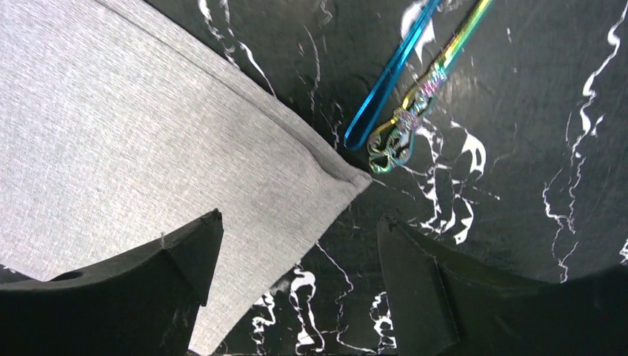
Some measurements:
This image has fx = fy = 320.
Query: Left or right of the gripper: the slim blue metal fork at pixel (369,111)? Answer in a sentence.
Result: For alignment with the slim blue metal fork at pixel (369,111), the direction of travel is right.
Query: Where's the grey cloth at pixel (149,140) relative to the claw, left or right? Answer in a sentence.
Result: With respect to the fingers, the grey cloth at pixel (149,140) is located on the left.
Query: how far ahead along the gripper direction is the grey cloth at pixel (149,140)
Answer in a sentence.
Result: Measured along the approach axis, the fingertips are short of the grey cloth at pixel (149,140) by 6 centimeters.
